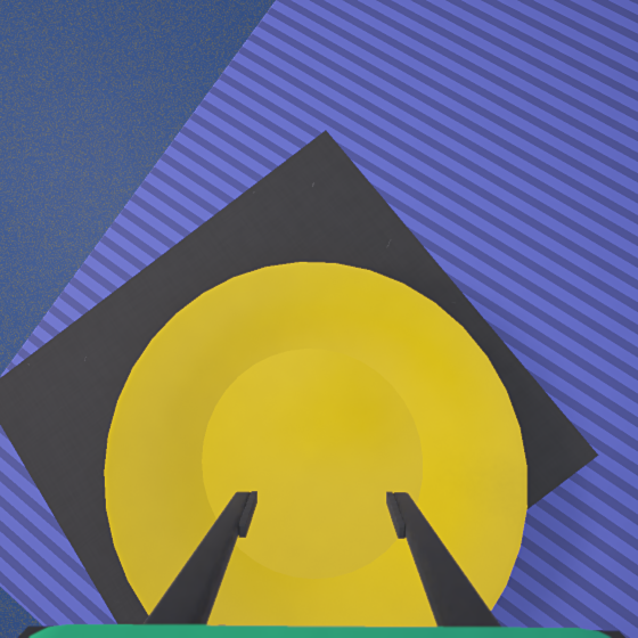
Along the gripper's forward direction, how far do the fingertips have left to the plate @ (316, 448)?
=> 6.0 cm
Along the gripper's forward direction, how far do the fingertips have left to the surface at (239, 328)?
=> 6.4 cm
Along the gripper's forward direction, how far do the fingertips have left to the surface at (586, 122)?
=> 7.8 cm
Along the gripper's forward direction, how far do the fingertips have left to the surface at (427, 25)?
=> 9.3 cm
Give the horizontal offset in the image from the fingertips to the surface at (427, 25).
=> 6.4 cm to the right
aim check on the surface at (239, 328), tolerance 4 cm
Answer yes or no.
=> no
